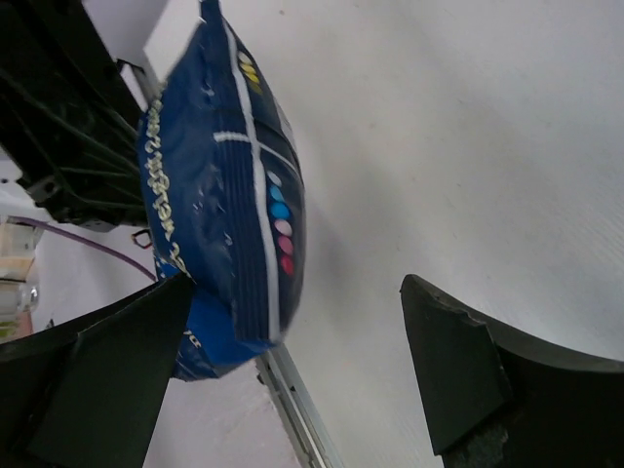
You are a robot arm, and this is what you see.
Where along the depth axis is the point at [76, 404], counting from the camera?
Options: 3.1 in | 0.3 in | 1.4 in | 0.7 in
3.1 in
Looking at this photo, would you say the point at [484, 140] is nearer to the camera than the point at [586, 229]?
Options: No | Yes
No
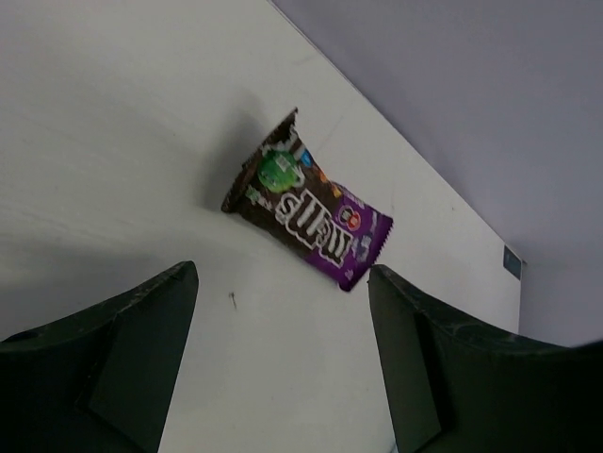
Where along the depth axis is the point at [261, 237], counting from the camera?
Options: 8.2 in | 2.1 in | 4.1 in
8.2 in
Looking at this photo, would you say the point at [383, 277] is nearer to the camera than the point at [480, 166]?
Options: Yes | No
Yes
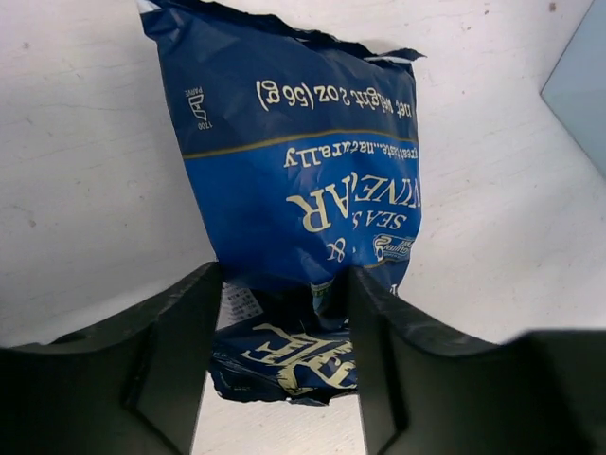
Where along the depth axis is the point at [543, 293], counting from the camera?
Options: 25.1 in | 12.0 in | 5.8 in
12.0 in
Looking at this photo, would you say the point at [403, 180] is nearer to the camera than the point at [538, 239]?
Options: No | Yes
Yes
